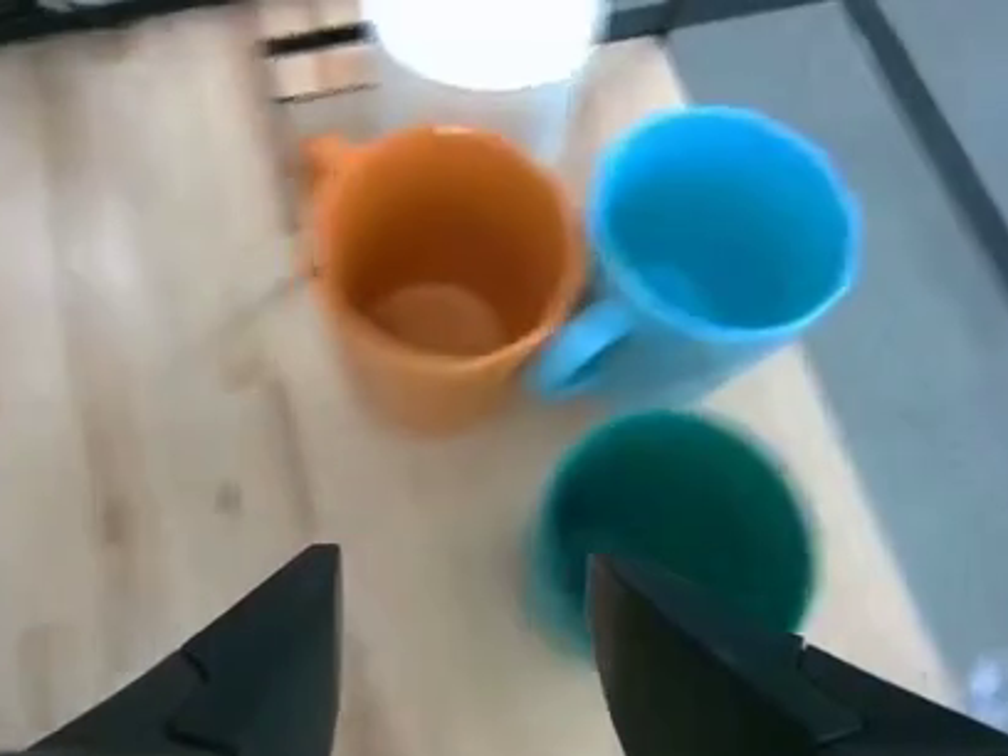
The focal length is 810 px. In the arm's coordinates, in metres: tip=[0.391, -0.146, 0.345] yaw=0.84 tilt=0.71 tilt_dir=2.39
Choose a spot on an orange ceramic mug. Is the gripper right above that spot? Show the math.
Orange ceramic mug: pixel (443, 226)
Going straight down, the gripper lands at: (414, 697)
Error right in the picture ~ 0.006 m
Error up in the picture ~ 0.166 m
Picture right, in the arm's axes = (cos(yaw), sin(yaw)) = (cos(0.84), sin(0.84)) = (0.667, 0.745)
Picture up, in the arm's axes = (-sin(yaw), cos(yaw)) = (-0.745, 0.667)
Move = error right * picture right + error up * picture up = 0.006 * (0.667, 0.745) + 0.166 * (-0.745, 0.667) = (-0.120, 0.115) m
Target = tip + move = (0.391, -0.146) + (-0.120, 0.115) = (0.271, -0.031) m
Length of the move = sqrt((-0.120)**2 + 0.115**2) = 0.166 m
Lined up (within 0.02 m)? 0.166 >= 0.02, so no
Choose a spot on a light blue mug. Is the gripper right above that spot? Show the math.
Light blue mug: pixel (722, 208)
Going straight down, the gripper lands at: (414, 697)
Error right in the picture ~ 0.107 m
Error up in the picture ~ 0.161 m
Picture right, in the arm's axes = (cos(yaw), sin(yaw)) = (cos(0.84), sin(0.84)) = (0.667, 0.745)
Picture up, in the arm's axes = (-sin(yaw), cos(yaw)) = (-0.745, 0.667)
Move = error right * picture right + error up * picture up = 0.107 * (0.667, 0.745) + 0.161 * (-0.745, 0.667) = (-0.049, 0.187) m
Target = tip + move = (0.391, -0.146) + (-0.049, 0.187) = (0.342, 0.041) m
Length of the move = sqrt((-0.049)**2 + 0.187**2) = 0.193 m
Lined up (within 0.02 m)? 0.193 >= 0.02, so no
